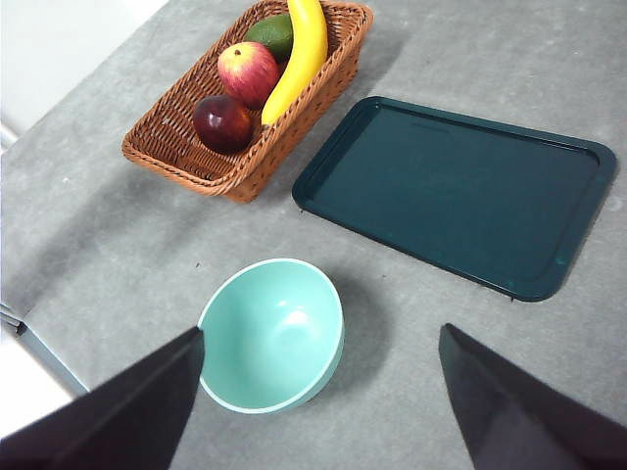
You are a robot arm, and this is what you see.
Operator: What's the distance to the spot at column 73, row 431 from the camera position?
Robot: Somewhere near 2.9 in.
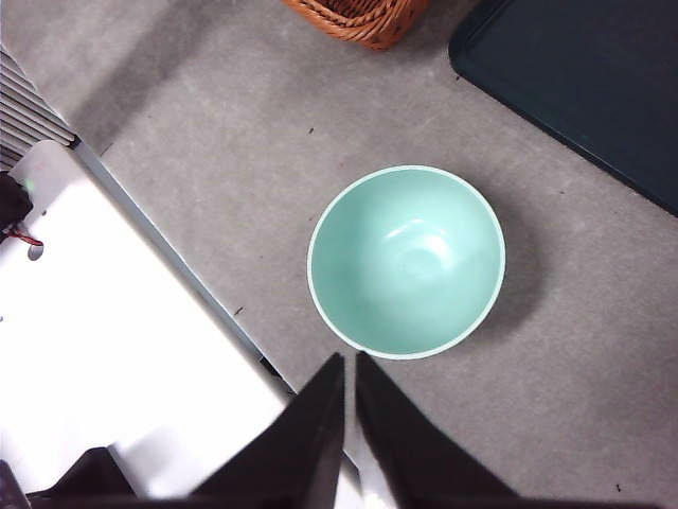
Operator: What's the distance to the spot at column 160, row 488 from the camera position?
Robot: Somewhere near 13.8 in.
